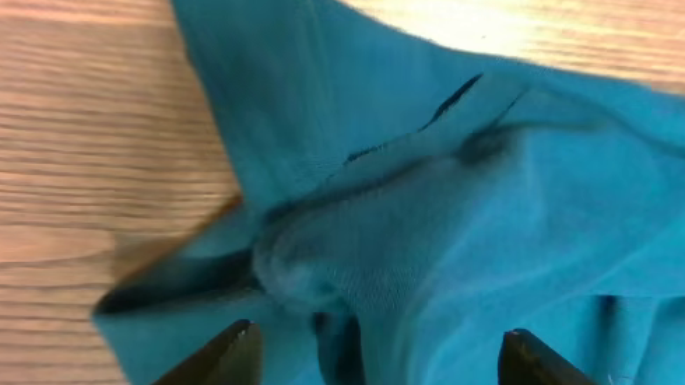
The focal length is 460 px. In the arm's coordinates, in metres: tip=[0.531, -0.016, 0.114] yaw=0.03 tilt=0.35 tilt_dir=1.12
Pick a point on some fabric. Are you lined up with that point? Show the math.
Fabric: at (489, 195)
Spot straight below the gripper: (345, 238)
Offset right in the picture: about 0.057 m
Offset up in the picture: about 0.017 m
Picture right, in the arm's axes = (cos(yaw), sin(yaw)) = (cos(0.03), sin(0.03)) = (1.000, 0.030)
Picture up, in the arm's axes = (-sin(yaw), cos(yaw)) = (-0.030, 1.000)
Move = offset right * picture right + offset up * picture up = 0.057 * (1.000, 0.030) + 0.017 * (-0.030, 1.000) = (0.056, 0.019) m
New position = tip + move = (0.531, -0.016) + (0.056, 0.019) = (0.587, 0.003) m
Distance to move = sqrt(0.056^2 + 0.019^2) = 0.059 m
Lined up (within 0.02 m)? 0.059 >= 0.02, so no
